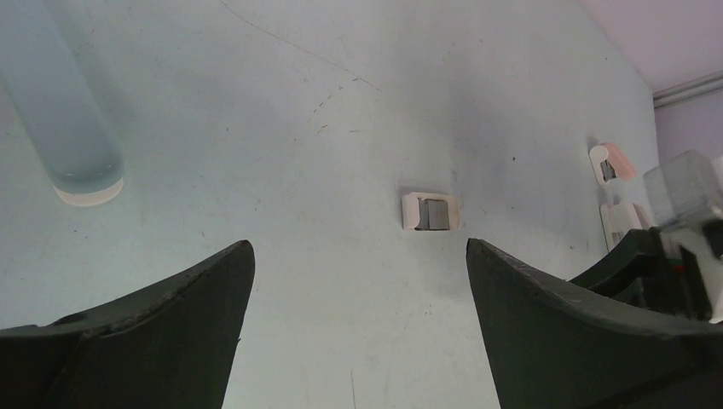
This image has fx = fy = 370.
true distance the surface at (119, 308) to the surface at (319, 217)	19.5 centimeters
the surface at (119, 308) camera depth	8.2 centimeters
the surface at (97, 76)–the surface at (674, 188) distance	30.3 centimeters
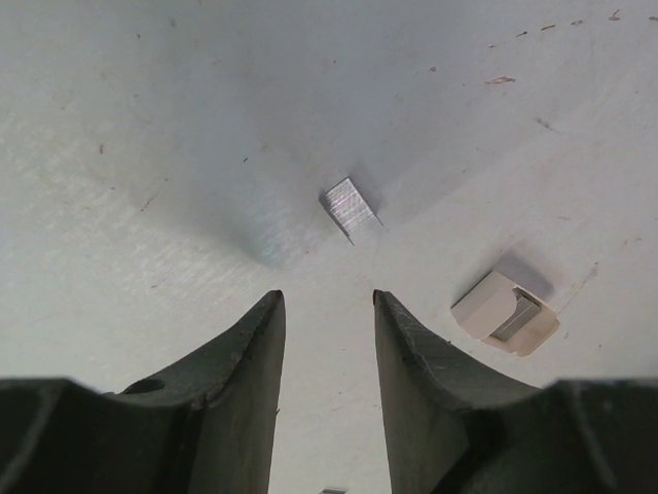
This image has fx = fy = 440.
true distance the surface at (262, 203) to the surface at (299, 157)	1.9 centimeters
the surface at (262, 203) camera depth	14.0 centimeters
the surface at (65, 160)–the surface at (580, 446) distance	12.2 centimeters
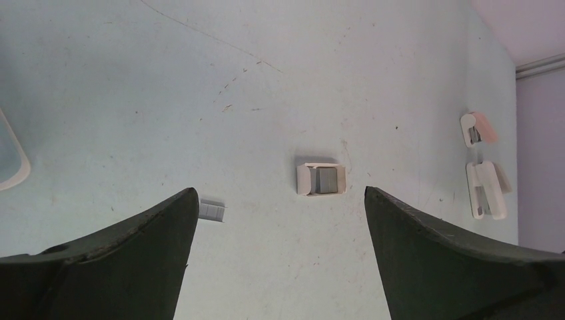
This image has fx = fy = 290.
true distance the surface at (239, 258) to the surface at (501, 18)	78.1 centimeters
the surface at (239, 258) camera depth	25.1 centimeters
the surface at (488, 128)–the surface at (436, 125) distance	11.5 centimeters
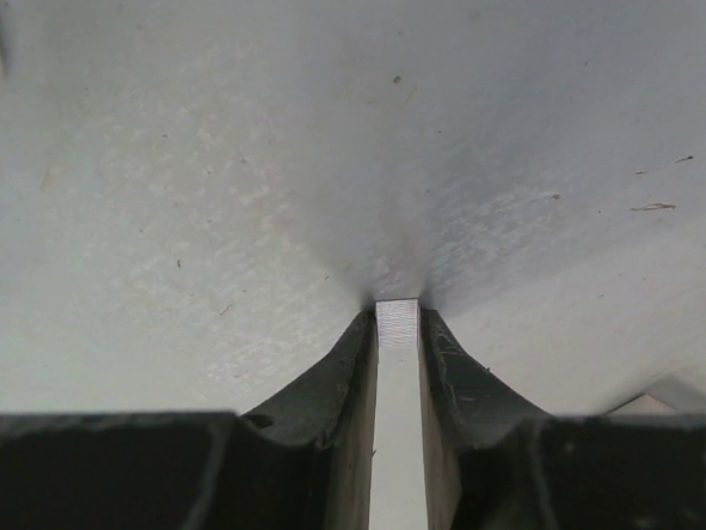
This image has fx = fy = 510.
true distance the surface at (42, 25) to the surface at (160, 55)	1.9 centimeters
the surface at (160, 55) camera depth	9.8 centimeters
the surface at (680, 354)–the surface at (516, 355) distance	5.9 centimeters
